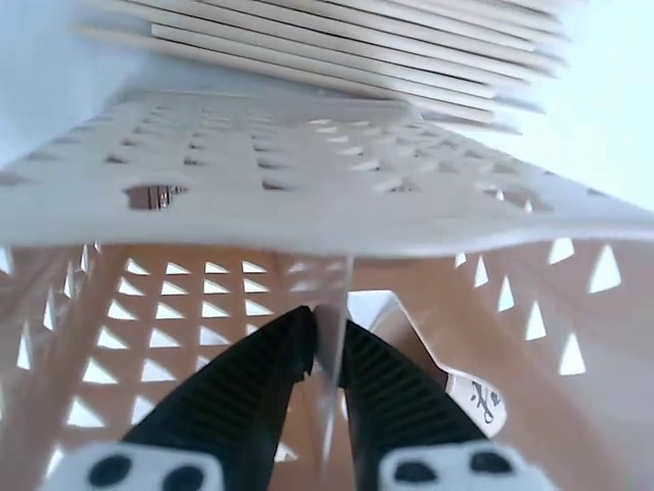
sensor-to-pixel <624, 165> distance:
26.5 centimeters.
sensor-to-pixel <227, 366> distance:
10.3 centimeters.
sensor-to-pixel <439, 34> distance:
22.3 centimeters.
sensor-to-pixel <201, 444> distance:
8.1 centimeters.
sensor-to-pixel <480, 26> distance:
22.6 centimeters.
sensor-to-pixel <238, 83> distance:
20.9 centimeters.
